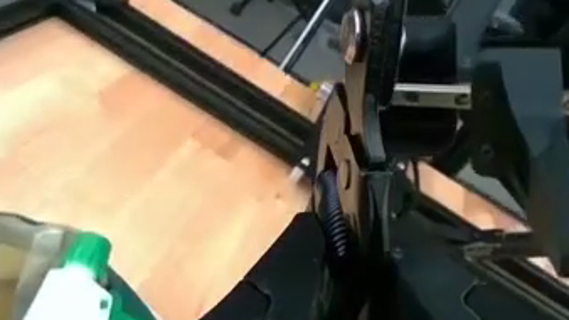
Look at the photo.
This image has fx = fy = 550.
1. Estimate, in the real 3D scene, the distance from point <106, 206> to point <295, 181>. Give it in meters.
0.209 meters
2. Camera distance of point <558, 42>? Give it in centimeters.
20.1 centimeters
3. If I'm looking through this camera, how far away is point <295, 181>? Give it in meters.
0.574 meters
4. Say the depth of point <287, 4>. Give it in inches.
123.7 inches
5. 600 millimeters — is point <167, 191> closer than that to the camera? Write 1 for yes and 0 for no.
1
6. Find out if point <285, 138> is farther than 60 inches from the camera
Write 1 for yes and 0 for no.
0
